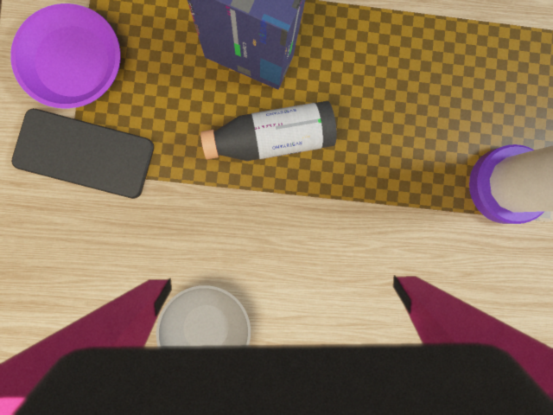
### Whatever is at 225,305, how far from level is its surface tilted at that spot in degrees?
34

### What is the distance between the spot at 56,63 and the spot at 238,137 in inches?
9

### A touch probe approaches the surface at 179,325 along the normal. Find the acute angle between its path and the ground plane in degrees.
60

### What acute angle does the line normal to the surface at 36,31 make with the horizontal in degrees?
42

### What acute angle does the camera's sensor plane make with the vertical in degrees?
86

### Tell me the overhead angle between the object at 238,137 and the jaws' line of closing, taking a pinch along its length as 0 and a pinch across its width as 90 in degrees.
10

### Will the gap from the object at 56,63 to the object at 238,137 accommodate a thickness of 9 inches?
No.

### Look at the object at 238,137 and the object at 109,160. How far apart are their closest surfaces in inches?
2

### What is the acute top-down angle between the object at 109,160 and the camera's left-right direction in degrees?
15

